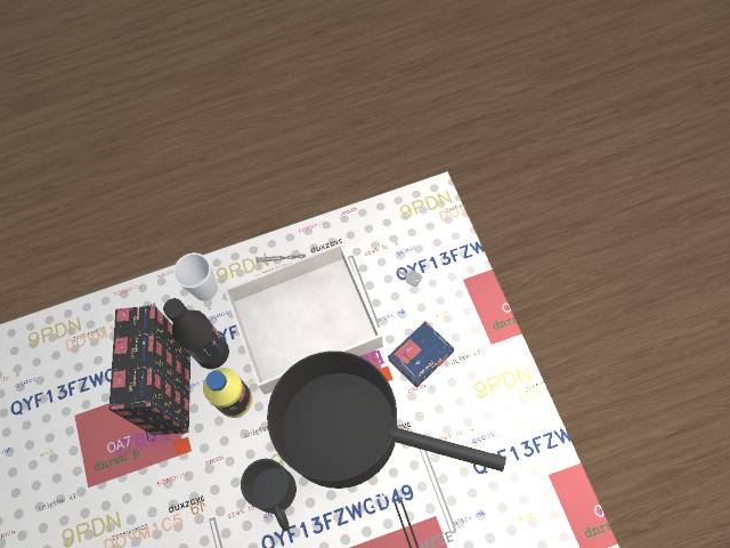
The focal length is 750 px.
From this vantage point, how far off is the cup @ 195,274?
1.35 metres.
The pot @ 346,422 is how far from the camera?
1.25 metres.
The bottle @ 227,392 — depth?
1.18 metres.
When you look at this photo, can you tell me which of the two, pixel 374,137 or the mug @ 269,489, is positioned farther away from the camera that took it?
Pixel 374,137.
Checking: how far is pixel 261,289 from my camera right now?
1.35 metres.
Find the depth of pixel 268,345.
1.32 metres.
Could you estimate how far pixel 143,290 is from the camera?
1.38 metres.
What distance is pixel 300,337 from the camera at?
1.32 metres.
